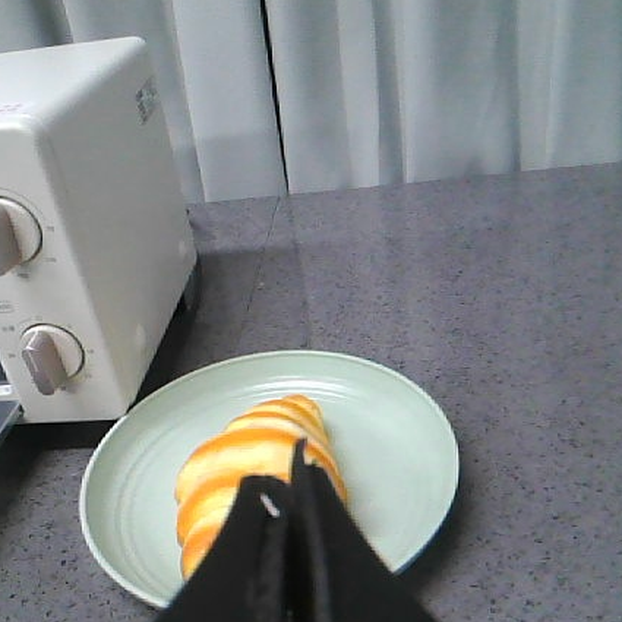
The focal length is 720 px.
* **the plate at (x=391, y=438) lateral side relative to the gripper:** Right
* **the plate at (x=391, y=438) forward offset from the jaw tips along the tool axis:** 26.1 centimeters
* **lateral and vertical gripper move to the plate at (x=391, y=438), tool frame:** Right 6.2 centimeters / down 12.8 centimeters
